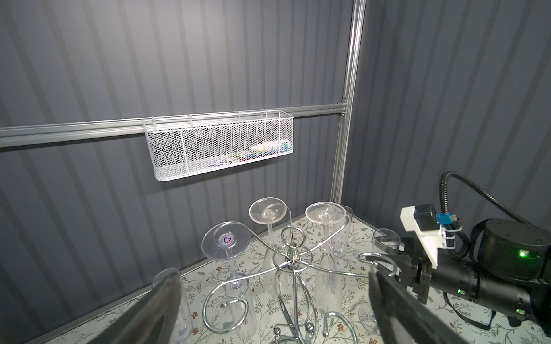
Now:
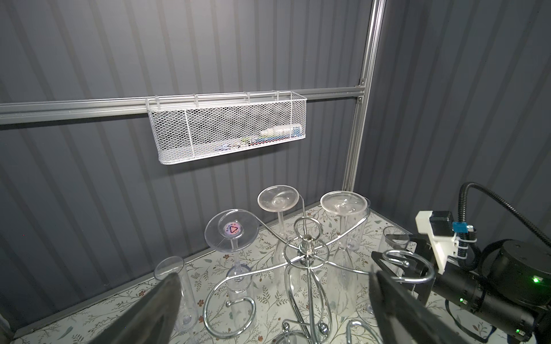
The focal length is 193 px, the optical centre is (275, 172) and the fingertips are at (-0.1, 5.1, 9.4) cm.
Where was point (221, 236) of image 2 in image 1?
[217, 247]
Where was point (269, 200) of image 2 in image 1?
[259, 212]
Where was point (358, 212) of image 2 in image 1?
[339, 221]
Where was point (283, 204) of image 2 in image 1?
[272, 216]
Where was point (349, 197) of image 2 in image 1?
[330, 207]
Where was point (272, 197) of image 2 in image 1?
[262, 210]
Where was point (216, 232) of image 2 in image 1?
[211, 243]
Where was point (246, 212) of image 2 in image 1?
[239, 224]
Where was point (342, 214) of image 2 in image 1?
[325, 223]
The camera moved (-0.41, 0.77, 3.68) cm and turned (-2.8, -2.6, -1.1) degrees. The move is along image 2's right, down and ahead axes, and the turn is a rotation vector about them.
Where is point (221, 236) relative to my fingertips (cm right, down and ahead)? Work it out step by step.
In image 1: (217, 247)
Lens distortion: small
Without the rotation = (217, 247) rotated by (2.8, 2.6, 1.1) degrees = (226, 234)
Disparity in x = 226 - 221 = 5 px, too small to triangulate
Depth by eye ≈ 25.0 cm
Right of the camera ≈ -7.0 cm
Down from the camera ≈ 7.8 cm
From the fingertips = (right, down, depth) - fingertips = (-7.0, 7.8, 25.0) - (-0.1, 5.1, 9.4) = (-6.9, 2.7, 15.6) cm
Would the fingertips close on that exact spot? no
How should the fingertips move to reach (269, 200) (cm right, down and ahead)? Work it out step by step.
In image 1: (259, 212)
Lens distortion: small
Without the rotation = (259, 212) rotated by (2.8, 2.6, 1.1) degrees = (267, 202)
Disparity in x = 267 - 269 = -2 px, too small to triangulate
Depth by eye ≈ 32.5 cm
Right of the camera ≈ -1.1 cm
Down from the camera ≈ 4.4 cm
From the fingertips = (right, down, depth) - fingertips = (-1.1, 4.4, 32.5) - (-0.1, 5.1, 9.4) = (-1.0, -0.7, 23.1) cm
Would the fingertips close on that exact spot? no
